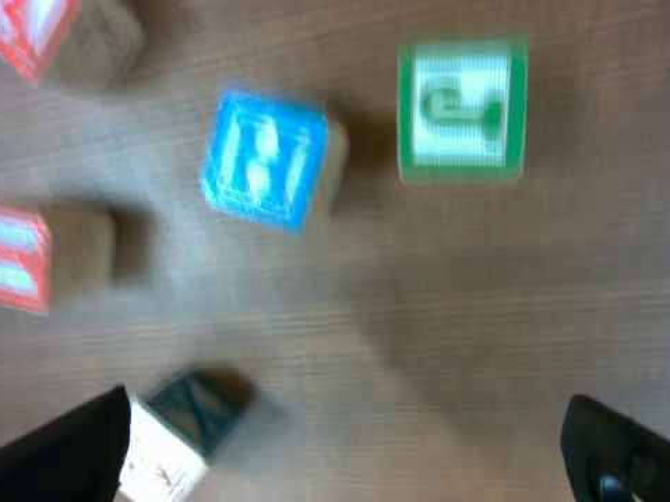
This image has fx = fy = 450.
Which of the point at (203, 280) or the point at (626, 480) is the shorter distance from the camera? The point at (626, 480).
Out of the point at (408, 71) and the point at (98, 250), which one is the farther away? The point at (98, 250).
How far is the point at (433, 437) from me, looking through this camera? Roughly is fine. 154 mm.
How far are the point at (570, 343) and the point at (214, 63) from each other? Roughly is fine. 147 mm.
